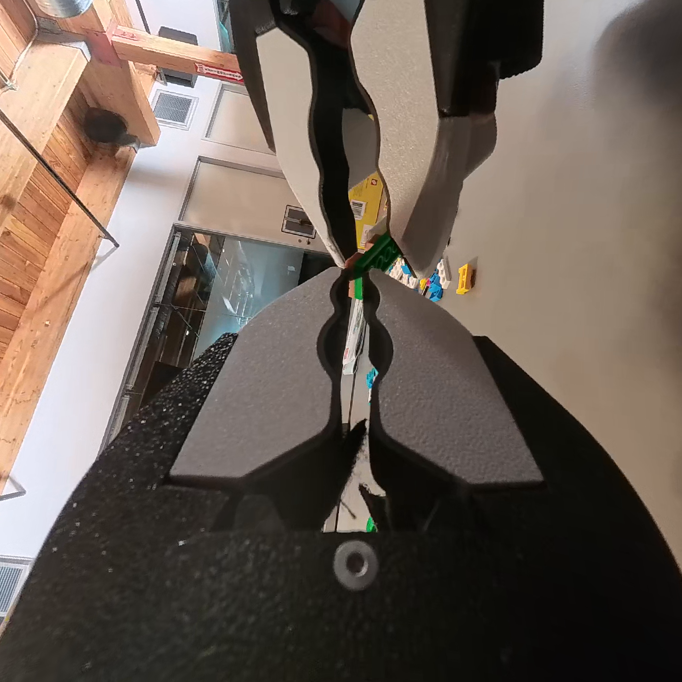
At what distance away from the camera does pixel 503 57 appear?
0.334 feet

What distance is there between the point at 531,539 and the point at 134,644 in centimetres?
5.2

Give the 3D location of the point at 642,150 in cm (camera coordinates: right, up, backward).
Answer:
(9.5, 6.0, -11.1)

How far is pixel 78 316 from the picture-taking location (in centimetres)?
388.0

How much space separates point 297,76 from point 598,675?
0.512ft

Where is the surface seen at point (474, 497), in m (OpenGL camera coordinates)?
(0.022, -0.025, -0.064)

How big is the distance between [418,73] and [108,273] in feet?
15.306

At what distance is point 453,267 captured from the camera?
0.844 feet

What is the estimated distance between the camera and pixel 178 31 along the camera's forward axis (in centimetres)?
421.9

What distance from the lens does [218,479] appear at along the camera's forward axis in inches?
2.63

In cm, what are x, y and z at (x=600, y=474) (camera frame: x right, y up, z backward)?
(4.4, -2.2, -6.6)

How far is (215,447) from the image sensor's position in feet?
0.235

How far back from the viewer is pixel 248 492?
0.066 m

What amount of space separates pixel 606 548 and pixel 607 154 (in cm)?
13.0

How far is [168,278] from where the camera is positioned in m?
4.182

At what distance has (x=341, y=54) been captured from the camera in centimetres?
12.6

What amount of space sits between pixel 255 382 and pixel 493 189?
7.54 inches
